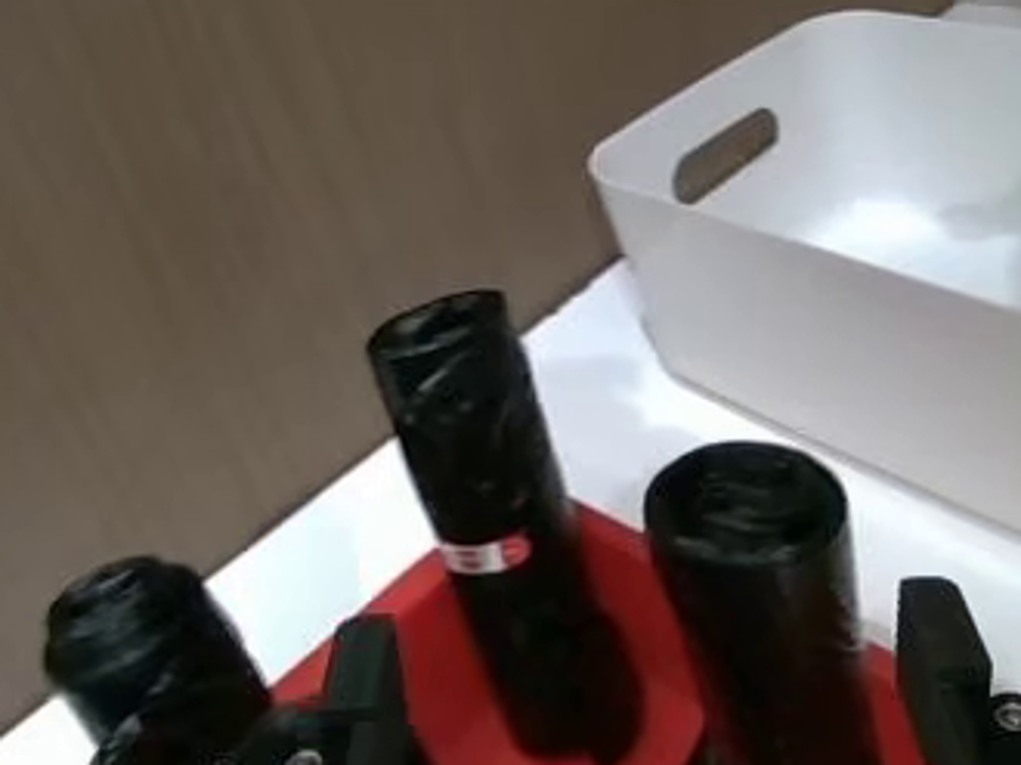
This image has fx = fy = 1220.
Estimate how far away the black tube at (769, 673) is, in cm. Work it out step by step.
Physical size ~ 3.9 cm
Endpoints: (696, 683), (858, 662)
Size in pixels = sqrt((858 - 696)**2 + (683 - 662)**2) = 163 px
Distance = focal length * physical size / size in pixels = 1220 * 3.9 / 163 = 29.2 cm
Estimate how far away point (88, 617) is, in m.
0.297
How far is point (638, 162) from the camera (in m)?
0.578
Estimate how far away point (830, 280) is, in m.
0.453
